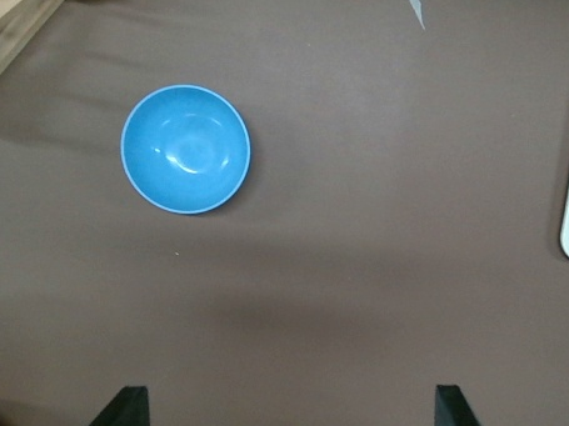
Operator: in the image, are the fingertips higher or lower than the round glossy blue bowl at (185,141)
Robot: In the image, the fingertips appear lower than the round glossy blue bowl at (185,141).
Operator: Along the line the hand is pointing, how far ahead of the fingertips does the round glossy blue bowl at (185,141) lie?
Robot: That'd be 38.9 centimetres.
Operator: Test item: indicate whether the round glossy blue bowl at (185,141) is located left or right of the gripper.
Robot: That's left.
